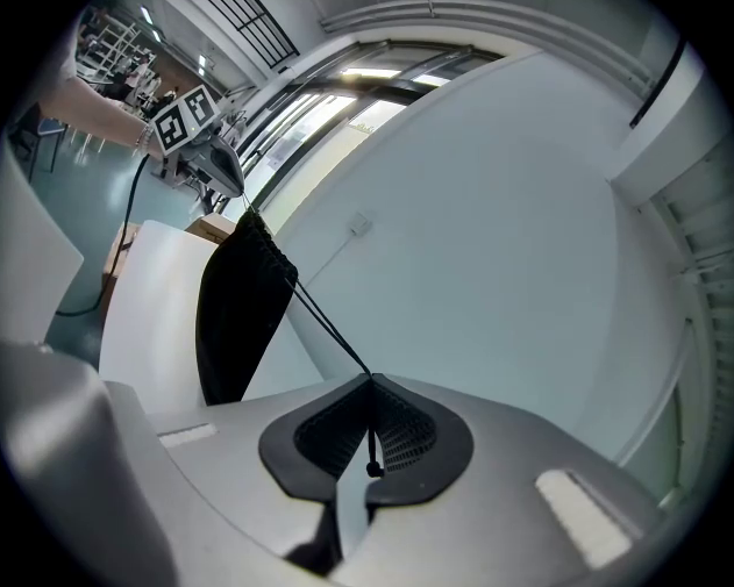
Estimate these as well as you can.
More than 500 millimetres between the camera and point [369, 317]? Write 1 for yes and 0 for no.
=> 1
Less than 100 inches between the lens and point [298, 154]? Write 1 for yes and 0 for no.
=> 1
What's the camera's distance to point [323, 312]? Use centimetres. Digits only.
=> 78.5
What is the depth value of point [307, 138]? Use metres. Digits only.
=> 1.388
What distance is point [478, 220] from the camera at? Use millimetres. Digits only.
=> 597
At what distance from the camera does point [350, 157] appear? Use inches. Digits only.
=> 32.0
